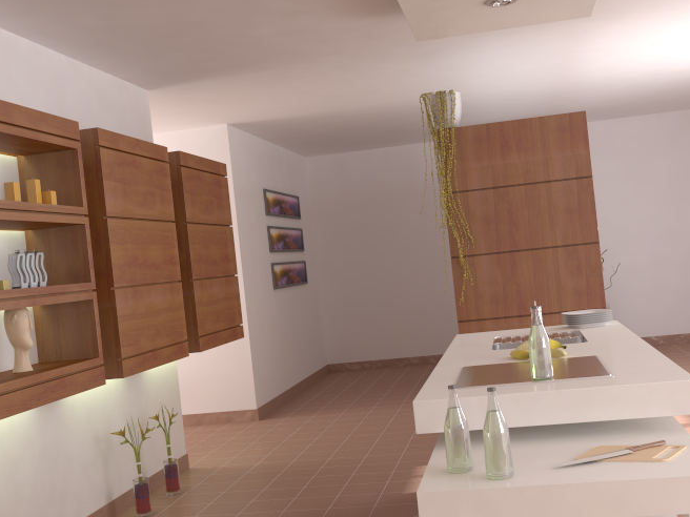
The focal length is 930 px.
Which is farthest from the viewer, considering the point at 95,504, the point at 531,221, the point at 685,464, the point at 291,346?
the point at 291,346

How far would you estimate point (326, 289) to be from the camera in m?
10.7

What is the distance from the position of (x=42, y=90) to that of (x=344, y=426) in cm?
353

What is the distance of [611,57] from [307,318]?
4564 mm

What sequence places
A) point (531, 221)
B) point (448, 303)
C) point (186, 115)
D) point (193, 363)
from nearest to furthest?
point (531, 221) → point (186, 115) → point (193, 363) → point (448, 303)

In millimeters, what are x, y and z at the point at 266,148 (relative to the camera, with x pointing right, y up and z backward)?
(-757, 1062, -9031)

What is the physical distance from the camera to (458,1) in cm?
422

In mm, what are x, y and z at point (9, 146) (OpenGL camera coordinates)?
(-1416, 473, -3955)

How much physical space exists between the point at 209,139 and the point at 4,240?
12.7 feet

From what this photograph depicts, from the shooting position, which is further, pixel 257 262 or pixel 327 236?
pixel 327 236

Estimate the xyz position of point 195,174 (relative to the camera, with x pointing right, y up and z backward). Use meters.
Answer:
(-0.92, 0.51, -5.75)

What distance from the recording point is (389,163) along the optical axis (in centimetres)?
1059

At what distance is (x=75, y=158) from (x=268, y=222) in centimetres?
463

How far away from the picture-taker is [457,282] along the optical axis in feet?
18.9

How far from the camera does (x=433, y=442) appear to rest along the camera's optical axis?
240 inches

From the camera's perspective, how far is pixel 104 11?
428cm

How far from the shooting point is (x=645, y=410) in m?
2.68

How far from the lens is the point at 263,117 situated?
766 cm

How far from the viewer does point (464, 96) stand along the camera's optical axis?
7.65 m

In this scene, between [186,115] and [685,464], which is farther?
[186,115]

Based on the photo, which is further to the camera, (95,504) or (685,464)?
(95,504)

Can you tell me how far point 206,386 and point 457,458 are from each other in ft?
18.5

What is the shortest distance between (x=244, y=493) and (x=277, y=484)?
216mm
